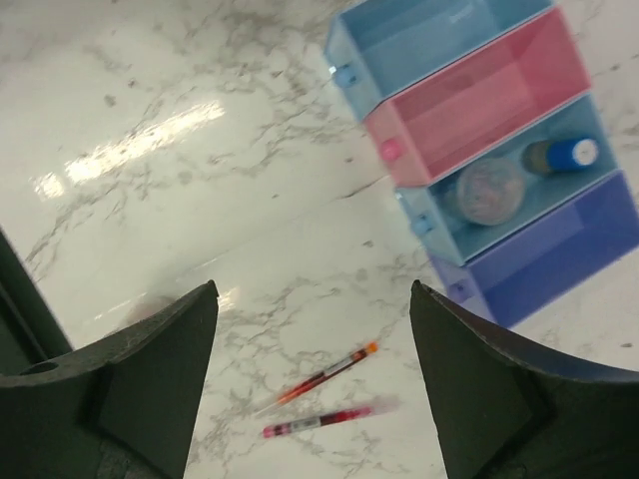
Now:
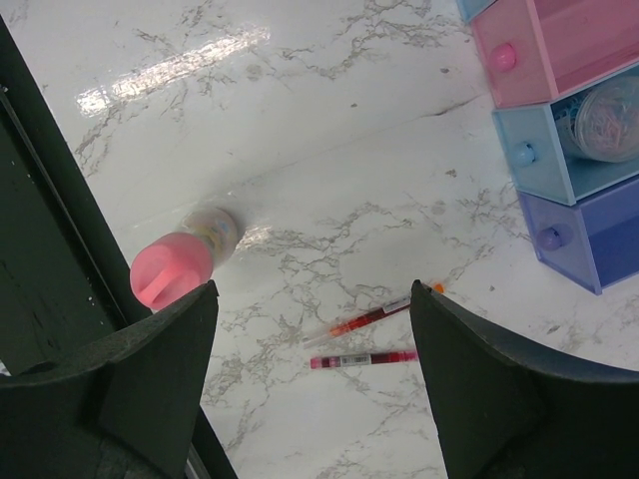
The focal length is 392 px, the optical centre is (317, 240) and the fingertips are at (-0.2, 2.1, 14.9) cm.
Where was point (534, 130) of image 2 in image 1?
[425, 204]
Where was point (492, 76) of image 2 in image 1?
[387, 162]
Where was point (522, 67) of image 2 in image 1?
[404, 157]
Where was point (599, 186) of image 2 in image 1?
[483, 246]
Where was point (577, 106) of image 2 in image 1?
[456, 182]
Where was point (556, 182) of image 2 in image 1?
[448, 246]
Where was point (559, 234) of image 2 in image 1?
[463, 288]
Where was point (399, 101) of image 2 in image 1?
[314, 188]
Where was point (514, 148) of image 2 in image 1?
[414, 219]
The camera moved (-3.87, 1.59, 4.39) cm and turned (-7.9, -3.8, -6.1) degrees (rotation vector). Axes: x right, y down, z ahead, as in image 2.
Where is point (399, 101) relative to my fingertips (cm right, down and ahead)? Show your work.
Same point in image 1: (314, 188)
Lens distortion: small
Without the rotation = (314, 188) rotated by (7.9, 3.8, 6.1) degrees = (349, 133)
Disparity in x = 349 − 399 = -50 px
Pixels from centre = 349 − 317 = 32 px
Depth = (focal length × move right − pixels from centre × move ahead) ÷ disparity = (392 × (-3.87) − 32 × 4.39) ÷ (-50) = (-1517.04 − 140.48) ÷ (-50) = -1657.52 ÷ (-50) = 33.2 cm
Right of the camera = (x − centre x) × depth ÷ focal length = (399 − 317) × 33.2 ÷ 392 = 6.9 cm
Down from the camera = (y − centre y) × depth ÷ focal length = (101 − 240) × 33.2 ÷ 392 = -11.8 cm
Offset = (right, down, depth) − fingertips = (6.9, -11.8, 33.2) − (-0.2, 2.1, 14.9) = (7.1, -13.9, 18.3) cm
If I closed now, would that point be between the fingertips? no
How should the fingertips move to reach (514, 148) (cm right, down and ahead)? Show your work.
Same point in image 1: (414, 219)
Lens distortion: small
Without the rotation = (414, 219) rotated by (7.9, 3.8, 6.1) degrees = (449, 175)
Disparity in x = 449 − 514 = -65 px
Pixels from centre = 449 − 317 = 132 px
Depth = (focal length × move right − pixels from centre × move ahead) ÷ disparity = (392 × (-3.87) − 132 × 4.39) ÷ (-65) = (-1517.04 − 579.48) ÷ (-65) = -2096.52 ÷ (-65) = 32.3 cm
Right of the camera ≈ 16.4 cm
Down from the camera ≈ -7.7 cm
Offset = (right, down, depth) − fingertips = (16.4, -7.7, 32.3) − (-0.2, 2.1, 14.9) = (16.6, -9.8, 17.4) cm
If I closed now, would that point be between the fingertips? no
